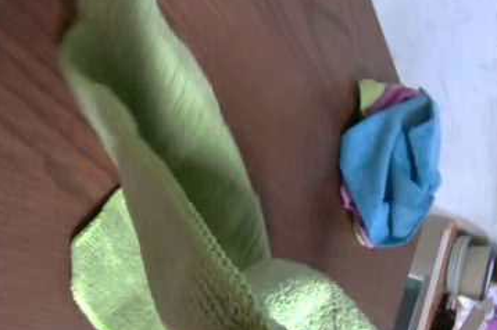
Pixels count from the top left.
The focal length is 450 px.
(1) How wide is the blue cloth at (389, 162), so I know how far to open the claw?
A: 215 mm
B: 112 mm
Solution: B
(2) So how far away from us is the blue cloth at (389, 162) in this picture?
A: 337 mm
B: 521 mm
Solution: B
